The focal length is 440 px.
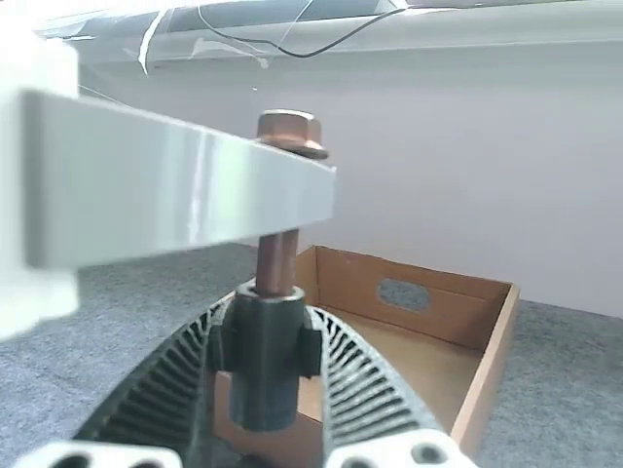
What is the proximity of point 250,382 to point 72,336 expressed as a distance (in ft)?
1.293

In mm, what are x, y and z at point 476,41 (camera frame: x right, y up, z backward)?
(142, 153, -375)

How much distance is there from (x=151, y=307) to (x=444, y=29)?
1.307ft

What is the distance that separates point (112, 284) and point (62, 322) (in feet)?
0.282

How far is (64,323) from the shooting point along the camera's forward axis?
464 mm

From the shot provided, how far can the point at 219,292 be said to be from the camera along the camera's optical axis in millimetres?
511

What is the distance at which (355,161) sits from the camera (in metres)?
0.517

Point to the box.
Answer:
(487, 361)

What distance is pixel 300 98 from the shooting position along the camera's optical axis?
528 mm

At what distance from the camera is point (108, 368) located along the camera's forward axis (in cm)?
38.8

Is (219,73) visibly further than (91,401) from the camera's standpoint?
Yes

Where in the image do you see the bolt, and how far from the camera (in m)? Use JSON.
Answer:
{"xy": [288, 131], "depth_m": 0.117}

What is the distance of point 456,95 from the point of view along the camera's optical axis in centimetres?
43.8

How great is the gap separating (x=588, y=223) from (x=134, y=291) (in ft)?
1.583

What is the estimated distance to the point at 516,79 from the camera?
407 millimetres

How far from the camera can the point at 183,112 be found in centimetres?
62.5

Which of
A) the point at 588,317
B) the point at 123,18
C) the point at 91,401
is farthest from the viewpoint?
the point at 123,18

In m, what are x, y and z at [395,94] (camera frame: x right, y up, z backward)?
(0.093, 0.136, -0.468)

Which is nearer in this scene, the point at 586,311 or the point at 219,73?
the point at 586,311
